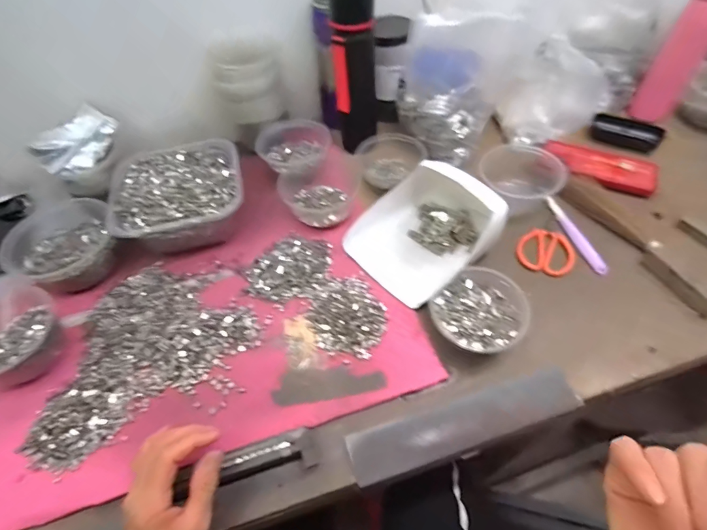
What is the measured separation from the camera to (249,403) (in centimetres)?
42.5

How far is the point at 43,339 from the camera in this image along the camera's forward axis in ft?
1.404

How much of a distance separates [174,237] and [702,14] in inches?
33.25

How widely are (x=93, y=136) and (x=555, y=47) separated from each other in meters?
0.762

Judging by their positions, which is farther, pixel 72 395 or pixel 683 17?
pixel 683 17

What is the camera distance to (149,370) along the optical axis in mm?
452

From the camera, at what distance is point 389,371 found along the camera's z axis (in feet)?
1.438

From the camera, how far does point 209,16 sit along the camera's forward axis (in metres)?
0.567

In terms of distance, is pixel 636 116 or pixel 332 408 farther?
pixel 636 116

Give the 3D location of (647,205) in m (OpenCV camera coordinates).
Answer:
(0.425, -0.086, 0.566)

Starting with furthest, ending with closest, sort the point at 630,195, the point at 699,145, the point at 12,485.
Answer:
the point at 699,145 > the point at 630,195 > the point at 12,485

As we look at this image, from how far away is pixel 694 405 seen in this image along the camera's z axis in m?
1.016

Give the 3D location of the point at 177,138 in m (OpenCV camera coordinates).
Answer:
(-0.266, -0.191, 0.591)

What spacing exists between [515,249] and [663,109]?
1.388 feet

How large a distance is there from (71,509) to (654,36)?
102.8 centimetres

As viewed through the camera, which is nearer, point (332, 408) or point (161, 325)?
point (332, 408)

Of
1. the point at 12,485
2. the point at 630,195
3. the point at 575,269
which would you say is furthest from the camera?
the point at 630,195

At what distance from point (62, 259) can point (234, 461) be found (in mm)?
349

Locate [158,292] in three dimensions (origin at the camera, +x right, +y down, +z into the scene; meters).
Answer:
(-0.254, 0.035, 0.509)

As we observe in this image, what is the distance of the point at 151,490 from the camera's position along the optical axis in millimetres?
323

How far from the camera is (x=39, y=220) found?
0.535m

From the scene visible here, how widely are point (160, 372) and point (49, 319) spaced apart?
13.6 cm

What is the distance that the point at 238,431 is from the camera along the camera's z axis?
409mm
